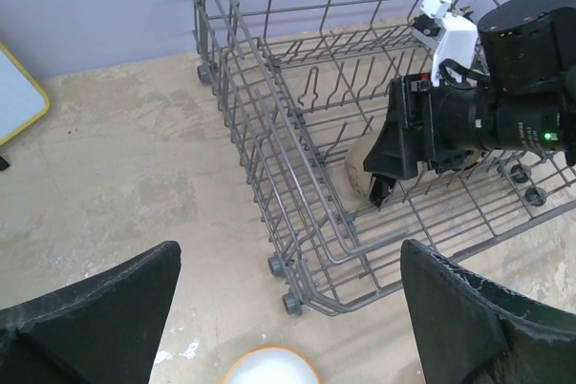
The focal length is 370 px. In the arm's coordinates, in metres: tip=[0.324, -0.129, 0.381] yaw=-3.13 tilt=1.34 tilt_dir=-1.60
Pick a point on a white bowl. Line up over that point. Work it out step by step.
White bowl: pixel (272, 378)
Going straight down, the gripper lands at: (243, 344)
Error right in the image ~ 0.037 m
Error up in the image ~ -0.038 m
Image right, in the arm's axes = (cos(yaw), sin(yaw)) = (cos(-3.13), sin(-3.13)) = (-1.000, -0.012)
Image up, in the arm's axes = (-sin(yaw), cos(yaw)) = (0.012, -1.000)
Move = error right * image right + error up * image up = 0.037 * (-1.000, -0.012) + (-0.038) * (0.012, -1.000) = (-0.037, 0.038) m
Target = tip + move = (0.324, -0.129) + (-0.037, 0.038) = (0.287, -0.091) m
Length of the move = sqrt((-0.037)**2 + 0.038**2) = 0.053 m
Already lined up (within 0.02 m)? 0.053 >= 0.02, so no
